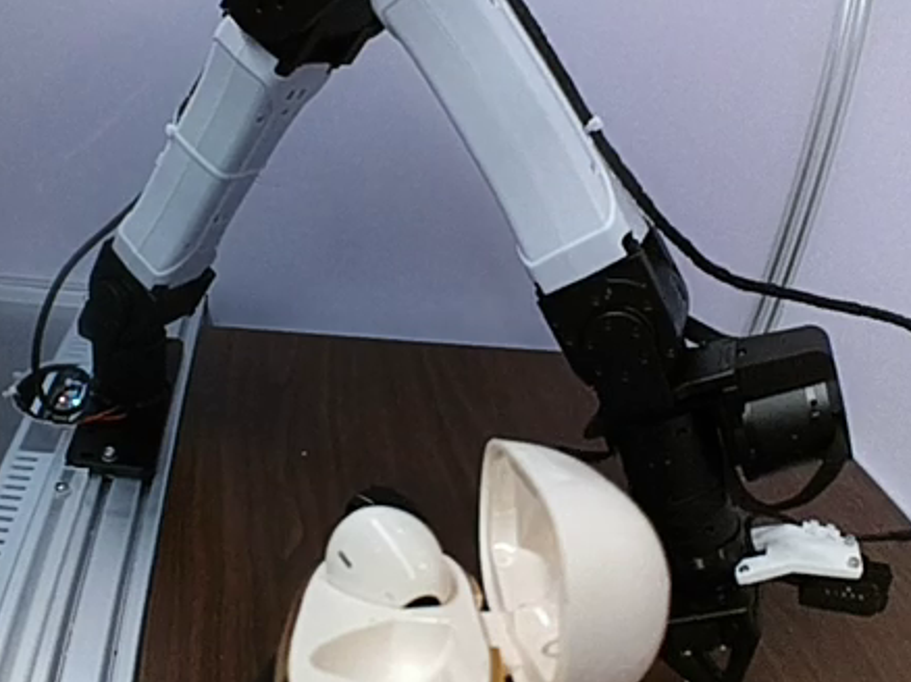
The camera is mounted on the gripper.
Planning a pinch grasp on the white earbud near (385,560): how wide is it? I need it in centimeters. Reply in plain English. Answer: I'd estimate 1.5 centimetres.
